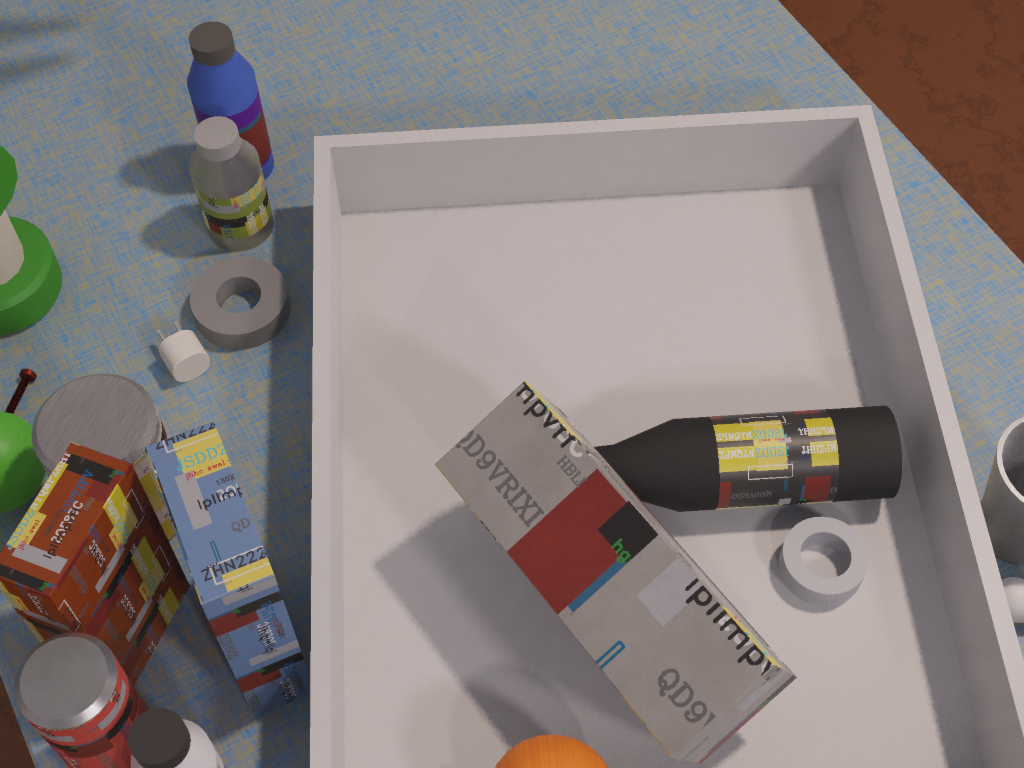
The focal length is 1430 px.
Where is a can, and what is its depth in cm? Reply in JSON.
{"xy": [79, 700], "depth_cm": 73.1}
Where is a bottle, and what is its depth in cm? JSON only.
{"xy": [763, 459], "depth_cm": 88.9}
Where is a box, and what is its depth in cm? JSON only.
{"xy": [230, 567], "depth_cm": 73.0}
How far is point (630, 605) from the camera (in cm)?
78.1
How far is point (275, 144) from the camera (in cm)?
111.0
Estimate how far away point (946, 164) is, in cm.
230.7
